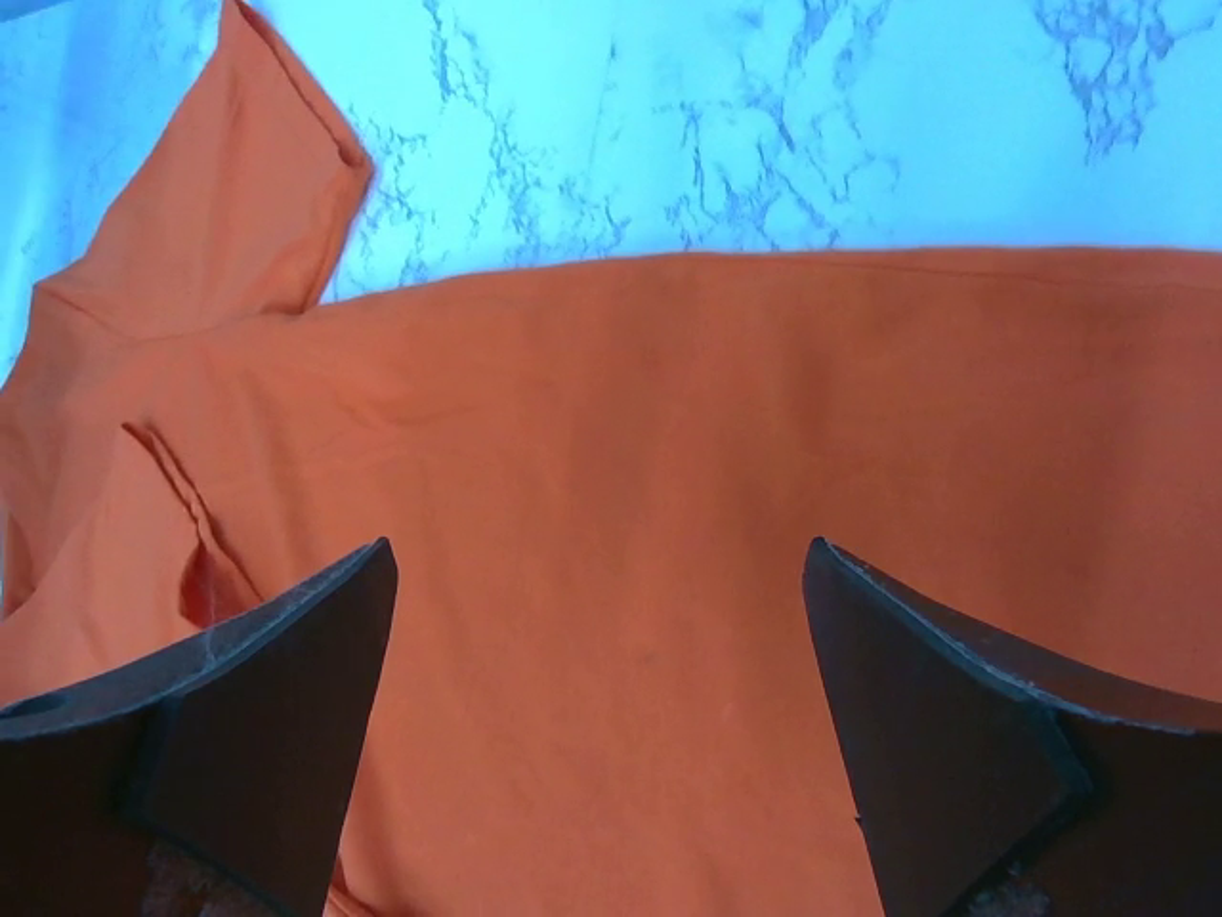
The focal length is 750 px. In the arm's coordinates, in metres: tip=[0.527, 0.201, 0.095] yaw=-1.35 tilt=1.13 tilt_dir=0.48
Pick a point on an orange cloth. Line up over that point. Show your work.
Orange cloth: pixel (726, 440)
Going straight down, the gripper lands at: (724, 577)
Gap right in the picture: about 0.003 m
Gap up in the picture: about 0.039 m
Picture right, in the arm's axes = (cos(yaw), sin(yaw)) = (cos(-1.35), sin(-1.35)) = (0.219, -0.976)
Picture up, in the arm's axes = (-sin(yaw), cos(yaw)) = (0.976, 0.219)
Move = gap right * picture right + gap up * picture up = 0.003 * (0.219, -0.976) + 0.039 * (0.976, 0.219) = (0.039, 0.006) m
Goal = tip + move = (0.527, 0.201) + (0.039, 0.006) = (0.566, 0.207) m
Distance to move = sqrt(0.039^2 + 0.006^2) = 0.039 m
Lined up already (within 0.02 m)? 0.039 >= 0.02, so no
